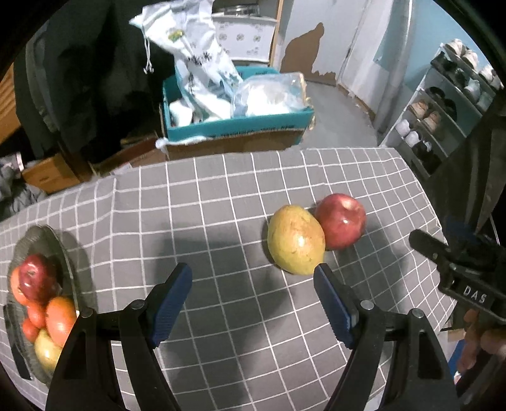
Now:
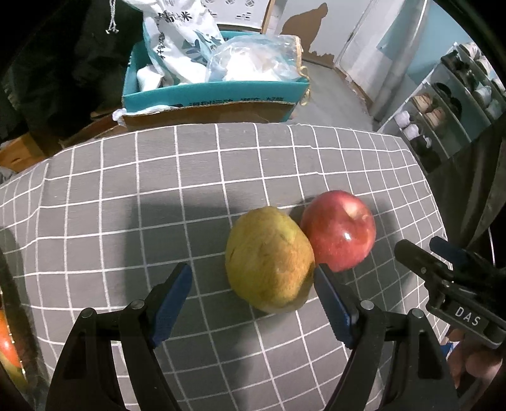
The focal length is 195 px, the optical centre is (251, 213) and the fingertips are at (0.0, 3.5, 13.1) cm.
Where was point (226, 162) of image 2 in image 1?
[259, 179]
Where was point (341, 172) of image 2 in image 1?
[342, 181]
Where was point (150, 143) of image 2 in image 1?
[201, 167]
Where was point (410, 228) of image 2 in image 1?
[404, 221]
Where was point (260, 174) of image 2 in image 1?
[283, 187]
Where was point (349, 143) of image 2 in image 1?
[347, 159]
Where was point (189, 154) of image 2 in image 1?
[232, 175]
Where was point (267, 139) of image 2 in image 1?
[285, 161]
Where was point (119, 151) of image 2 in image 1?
[180, 172]
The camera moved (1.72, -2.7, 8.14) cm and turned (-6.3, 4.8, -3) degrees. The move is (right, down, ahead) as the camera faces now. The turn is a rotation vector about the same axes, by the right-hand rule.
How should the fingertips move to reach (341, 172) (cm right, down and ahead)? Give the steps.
Match in image 1: (342, 181)
Lens distortion: too large to triangulate
Depth ~ 22.6 cm
Right of the camera ~ 11.5 cm
Down from the camera ~ -5.3 cm
Offset = (right, down, depth) - fingertips = (11.5, -5.3, 22.6) - (0.0, 3.5, 13.1) = (11.5, -8.8, 9.5) cm
Would the fingertips close on that exact spot? no
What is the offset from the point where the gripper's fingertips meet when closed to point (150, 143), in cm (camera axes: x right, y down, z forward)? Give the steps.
Match in image 1: (201, 167)
Lens distortion: too large to triangulate
Depth ~ 16.1 cm
Right of the camera ~ -9.8 cm
Down from the camera ~ -6.8 cm
Offset = (right, down, depth) - fingertips = (-9.8, -6.8, 16.1) - (0.0, 3.5, 13.1) = (-9.8, -10.3, 3.0) cm
Would the fingertips close on that exact spot? no
